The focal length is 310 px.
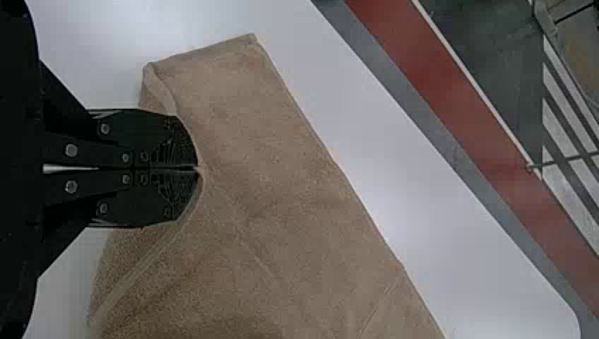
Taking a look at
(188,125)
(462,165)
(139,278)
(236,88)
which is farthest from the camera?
(462,165)

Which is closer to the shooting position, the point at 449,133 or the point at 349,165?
the point at 349,165

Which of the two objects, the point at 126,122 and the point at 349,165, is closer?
the point at 126,122

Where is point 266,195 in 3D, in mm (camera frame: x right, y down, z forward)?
(-39, 32, 356)

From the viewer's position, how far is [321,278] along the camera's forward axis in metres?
0.371

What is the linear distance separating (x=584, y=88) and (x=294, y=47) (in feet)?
24.193

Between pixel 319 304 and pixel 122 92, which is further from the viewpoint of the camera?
pixel 319 304

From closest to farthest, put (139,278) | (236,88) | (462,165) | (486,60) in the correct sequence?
(139,278), (236,88), (462,165), (486,60)

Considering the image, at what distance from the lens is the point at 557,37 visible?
17.516ft

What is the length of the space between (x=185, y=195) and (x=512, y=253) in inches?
29.09

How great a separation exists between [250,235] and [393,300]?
0.770ft

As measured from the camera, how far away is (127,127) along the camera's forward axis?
0.149 m

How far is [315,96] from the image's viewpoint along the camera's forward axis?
445 mm

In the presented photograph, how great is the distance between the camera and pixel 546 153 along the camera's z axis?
11.832ft

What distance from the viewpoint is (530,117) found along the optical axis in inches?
142.02

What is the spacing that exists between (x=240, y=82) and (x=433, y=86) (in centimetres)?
238.0

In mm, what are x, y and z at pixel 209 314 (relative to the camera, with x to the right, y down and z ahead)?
(-85, 139, 289)

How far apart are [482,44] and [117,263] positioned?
402.7 cm

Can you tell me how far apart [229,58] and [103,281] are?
0.895ft

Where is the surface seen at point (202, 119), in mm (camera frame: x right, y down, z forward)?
(-107, -54, 336)

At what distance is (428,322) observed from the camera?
17.78 inches

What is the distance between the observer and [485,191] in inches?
96.98

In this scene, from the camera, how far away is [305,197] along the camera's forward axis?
1.272 feet
